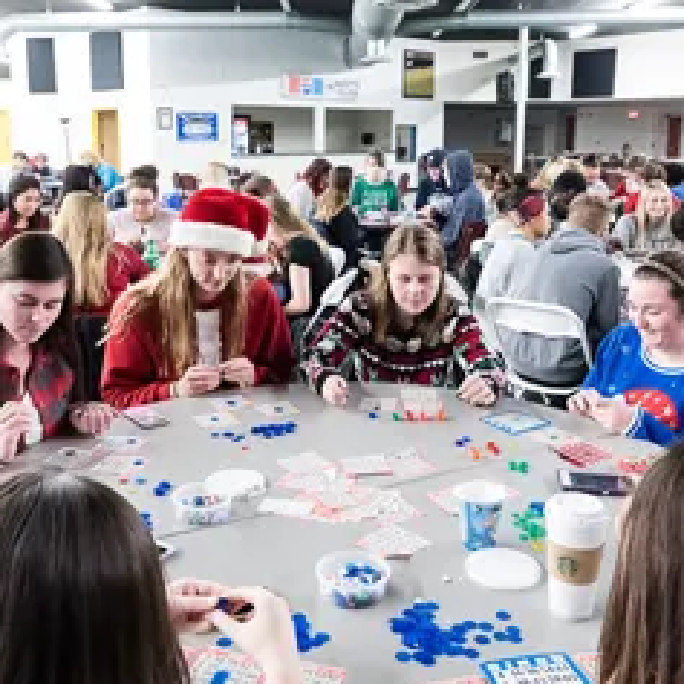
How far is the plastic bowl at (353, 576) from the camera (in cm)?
152.3
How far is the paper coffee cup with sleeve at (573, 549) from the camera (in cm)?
146.2
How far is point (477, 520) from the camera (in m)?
1.720
